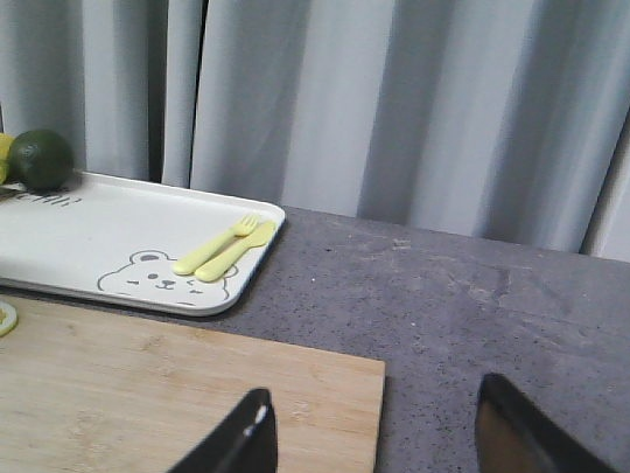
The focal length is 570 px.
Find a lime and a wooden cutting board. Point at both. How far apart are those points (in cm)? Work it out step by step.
Lime: pixel (40, 157), depth ≈ 64.1 cm
Wooden cutting board: pixel (110, 396), depth ≈ 37.1 cm
Offset in the image plane ≈ 28.5 cm
Depth offset = 64.1 - 37.1 = 27.0 cm
Total distance = √(offset in the image plane² + depth offset²) = √(28.5² + 27.0²) = 39.3 cm
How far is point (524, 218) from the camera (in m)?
0.78
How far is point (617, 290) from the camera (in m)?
0.67
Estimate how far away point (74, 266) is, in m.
0.53
